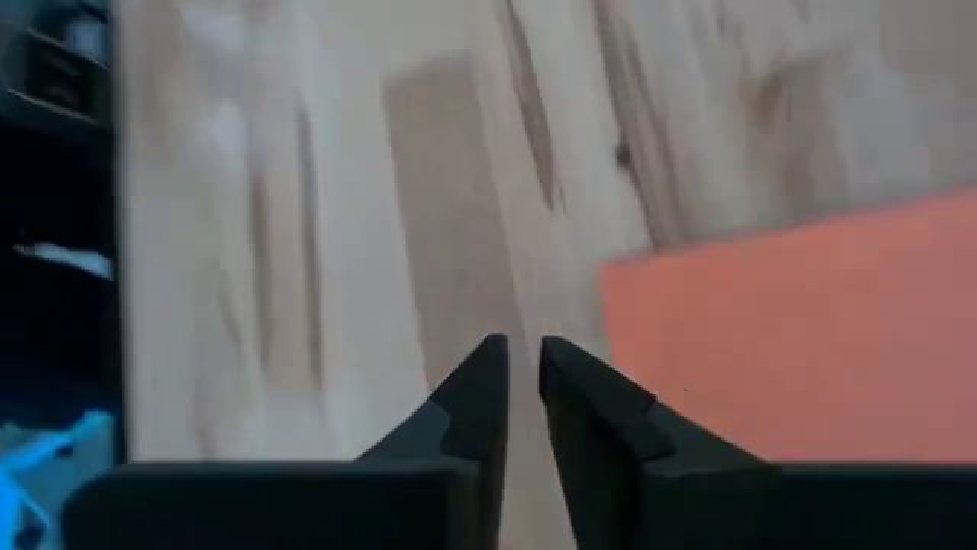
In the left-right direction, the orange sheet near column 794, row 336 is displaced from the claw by 8.4 centimeters right.
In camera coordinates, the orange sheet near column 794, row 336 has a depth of 15.2 centimeters.
